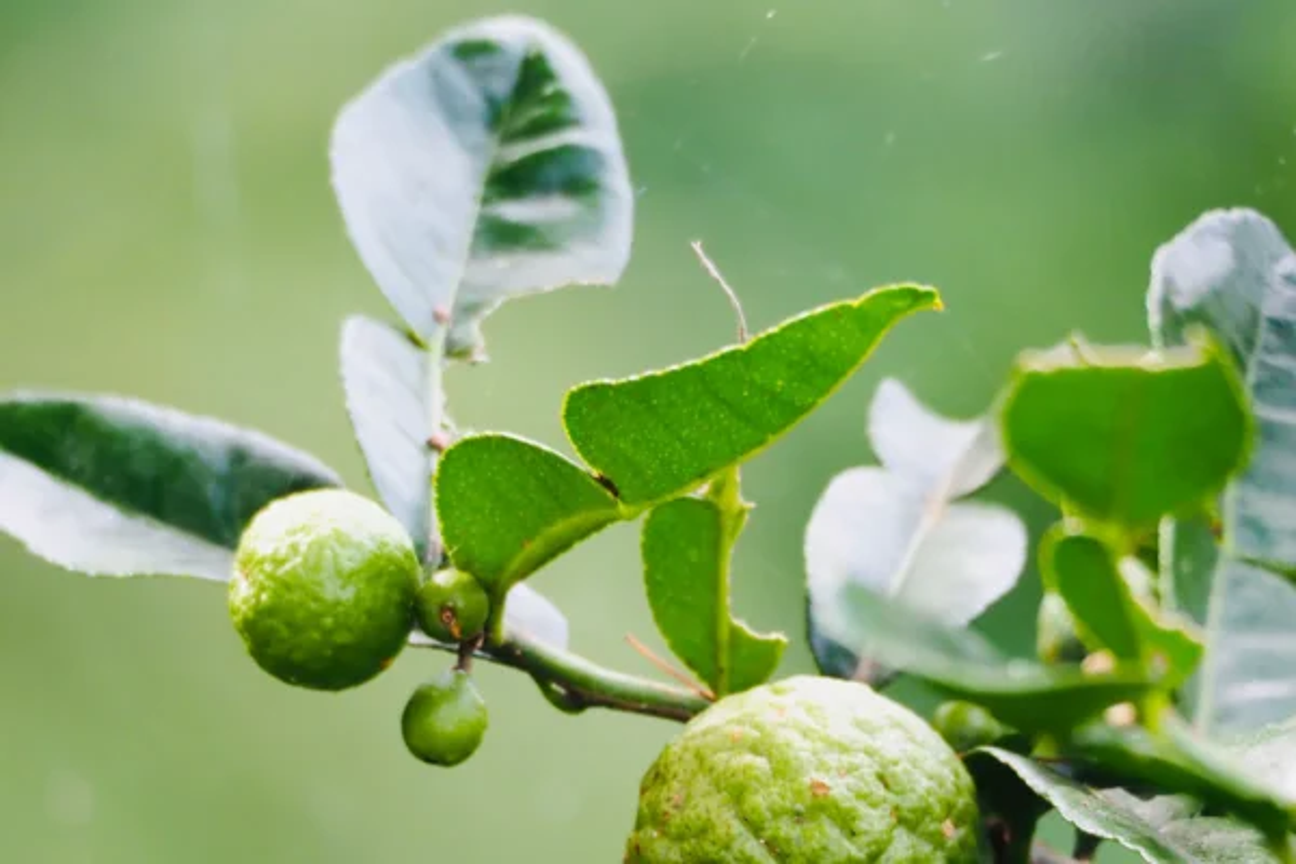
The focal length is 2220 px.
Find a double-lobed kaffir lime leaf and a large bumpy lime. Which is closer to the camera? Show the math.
Double-lobed kaffir lime leaf: pixel (465, 223), depth ≈ 40.2 cm
Large bumpy lime: pixel (325, 588), depth ≈ 32.0 cm
Compare the depths: 32.0 < 40.2
Closer to the camera: large bumpy lime
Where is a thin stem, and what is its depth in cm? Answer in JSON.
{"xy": [588, 681], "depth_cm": 34.7}
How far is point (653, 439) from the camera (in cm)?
29.3
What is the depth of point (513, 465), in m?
0.31
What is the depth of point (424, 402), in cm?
36.9
